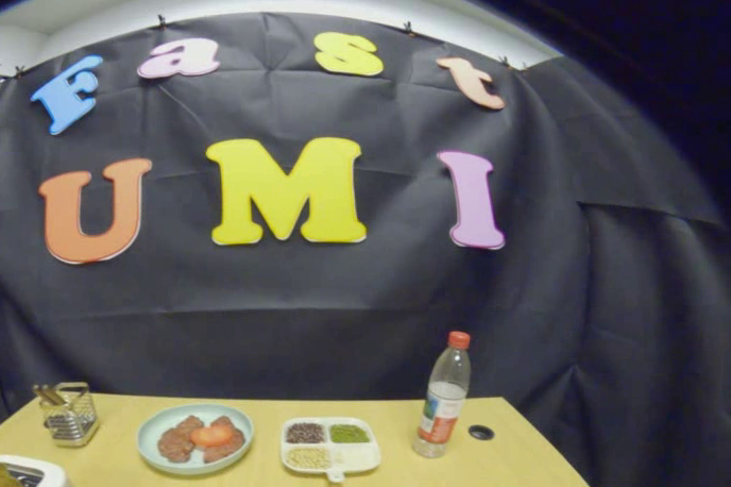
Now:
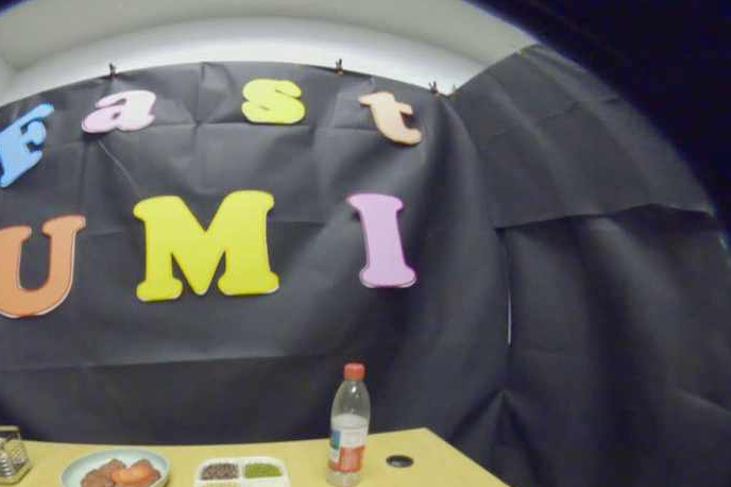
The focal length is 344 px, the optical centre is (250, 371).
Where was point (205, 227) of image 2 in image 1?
[287, 171]
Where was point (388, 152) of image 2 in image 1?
[472, 114]
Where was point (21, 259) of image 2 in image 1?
[81, 205]
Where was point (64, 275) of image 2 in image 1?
[130, 219]
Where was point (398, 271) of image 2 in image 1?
[488, 233]
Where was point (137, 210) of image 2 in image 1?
[210, 151]
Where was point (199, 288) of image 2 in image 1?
[280, 233]
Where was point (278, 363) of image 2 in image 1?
[364, 317]
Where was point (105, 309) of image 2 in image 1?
[177, 253]
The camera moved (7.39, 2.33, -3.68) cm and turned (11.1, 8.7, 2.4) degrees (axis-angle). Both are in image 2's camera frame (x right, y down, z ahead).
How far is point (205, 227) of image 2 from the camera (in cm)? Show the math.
Match in image 1: (287, 171)
Lens distortion: too large to triangulate
Depth by eye ≈ 79.2 cm
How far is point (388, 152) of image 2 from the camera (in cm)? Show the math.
Match in image 1: (472, 114)
Lens distortion: too large to triangulate
Depth by eye ≈ 74.5 cm
